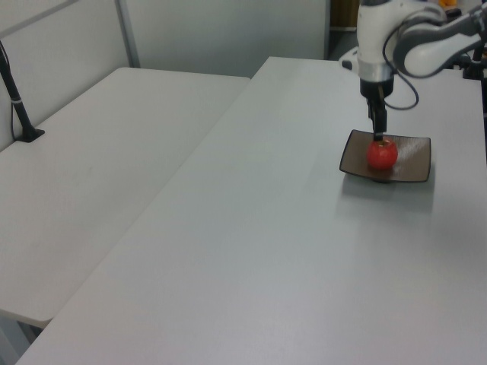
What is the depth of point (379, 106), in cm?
107.9
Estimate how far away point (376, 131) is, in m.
1.092
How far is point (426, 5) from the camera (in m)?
0.928
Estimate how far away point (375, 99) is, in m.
1.072
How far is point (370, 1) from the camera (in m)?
0.926
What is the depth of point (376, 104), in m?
1.079
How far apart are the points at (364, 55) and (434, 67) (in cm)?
16.7
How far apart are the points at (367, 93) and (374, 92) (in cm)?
1.6
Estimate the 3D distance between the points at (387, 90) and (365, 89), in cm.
4.9
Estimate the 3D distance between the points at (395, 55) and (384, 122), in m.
0.205
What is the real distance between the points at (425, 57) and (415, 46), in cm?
2.8
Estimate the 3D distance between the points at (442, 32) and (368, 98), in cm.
25.6
